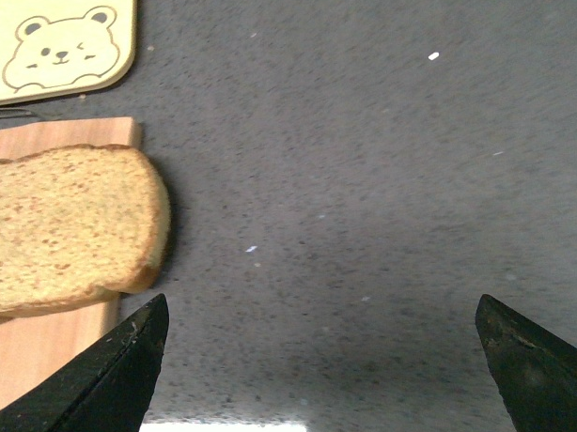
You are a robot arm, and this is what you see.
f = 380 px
Report the depth value at point 31,367. In m, please.
0.210 m
Point 182,84 — depth (m)?
0.301 m
Where along the depth axis is point 422,227, counting from the camera (m)?
0.243 m
Which of the two, point 36,93 or point 58,304, is further from the camera?
Point 36,93
What's the distance from my viewpoint to point 553,29 (m)?
0.301 m
